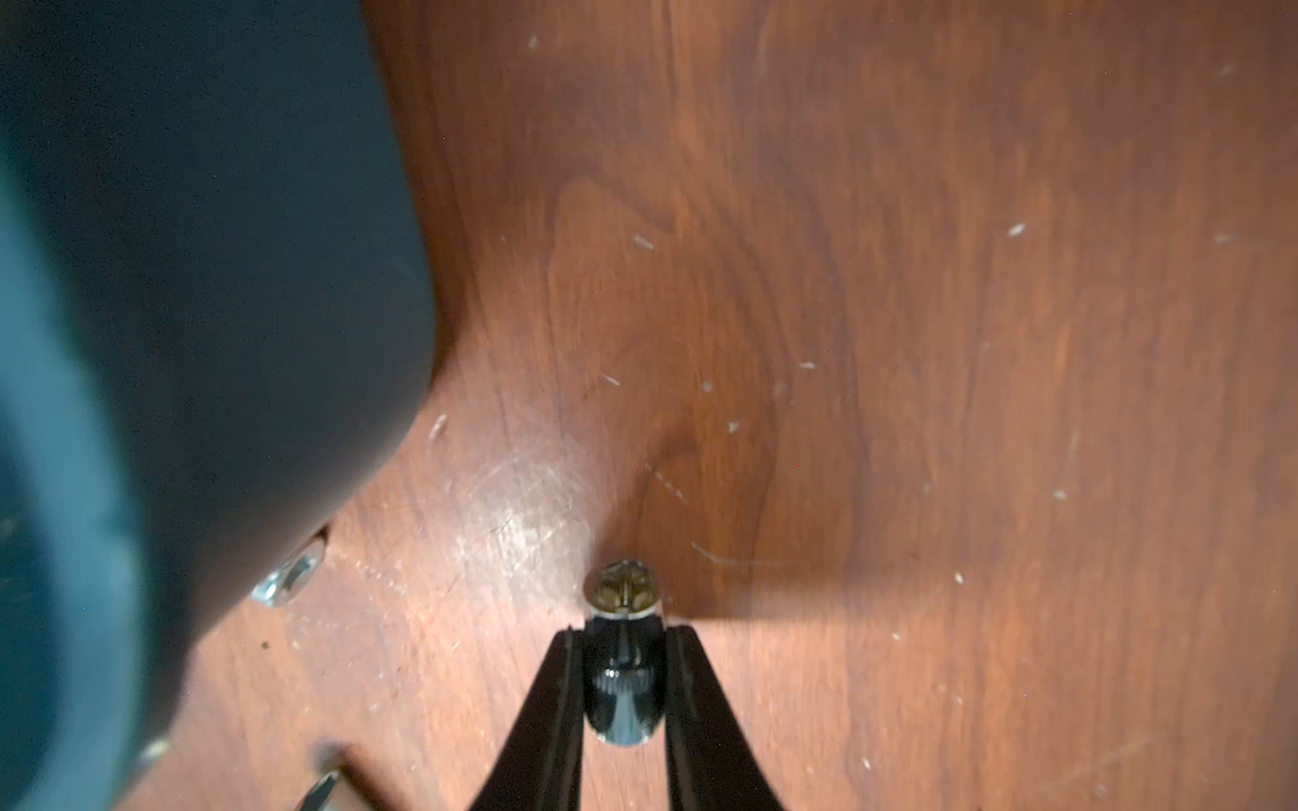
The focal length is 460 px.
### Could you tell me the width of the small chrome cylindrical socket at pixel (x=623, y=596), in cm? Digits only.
1.5

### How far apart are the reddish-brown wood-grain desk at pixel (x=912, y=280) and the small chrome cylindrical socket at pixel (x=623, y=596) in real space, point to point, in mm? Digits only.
76

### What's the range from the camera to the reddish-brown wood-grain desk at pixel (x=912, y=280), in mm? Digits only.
79

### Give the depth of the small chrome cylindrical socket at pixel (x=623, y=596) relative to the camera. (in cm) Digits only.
9.1

